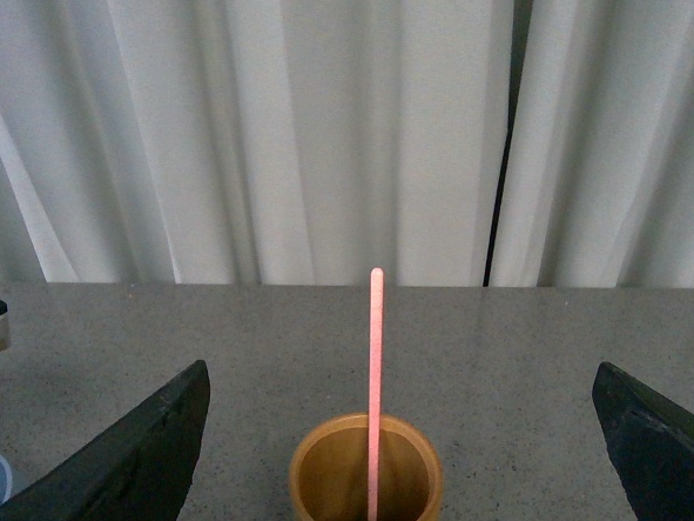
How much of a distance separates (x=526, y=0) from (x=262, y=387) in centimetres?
50.4

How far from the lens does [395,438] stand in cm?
27.0

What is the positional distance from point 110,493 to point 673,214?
73.1cm

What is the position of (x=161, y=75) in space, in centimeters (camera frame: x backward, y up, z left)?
(-51.4, 20.1, 20.3)

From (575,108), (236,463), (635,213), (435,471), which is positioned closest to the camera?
(435,471)

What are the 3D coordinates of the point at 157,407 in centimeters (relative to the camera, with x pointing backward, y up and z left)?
(-8.2, -2.6, 3.4)

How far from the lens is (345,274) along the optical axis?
66.1 cm

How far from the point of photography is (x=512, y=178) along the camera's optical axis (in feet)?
1.91

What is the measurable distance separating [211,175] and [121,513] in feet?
1.85

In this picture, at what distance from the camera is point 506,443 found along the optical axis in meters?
0.41

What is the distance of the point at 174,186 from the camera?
0.59 m

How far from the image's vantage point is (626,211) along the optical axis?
58.1 centimetres

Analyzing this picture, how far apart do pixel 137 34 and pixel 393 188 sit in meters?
0.33

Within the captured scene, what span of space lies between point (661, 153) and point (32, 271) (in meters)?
0.88

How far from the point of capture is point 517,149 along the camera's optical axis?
563 mm

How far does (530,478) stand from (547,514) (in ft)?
0.11

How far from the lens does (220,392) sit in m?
0.48

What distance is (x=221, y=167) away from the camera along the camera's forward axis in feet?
2.00

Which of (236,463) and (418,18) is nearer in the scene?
(236,463)

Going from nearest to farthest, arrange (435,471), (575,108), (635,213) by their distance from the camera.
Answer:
(435,471), (575,108), (635,213)

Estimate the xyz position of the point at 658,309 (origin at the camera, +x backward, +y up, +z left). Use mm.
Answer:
(-593, -64, -403)

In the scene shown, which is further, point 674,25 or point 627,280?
point 627,280

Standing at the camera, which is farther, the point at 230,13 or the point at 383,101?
the point at 383,101
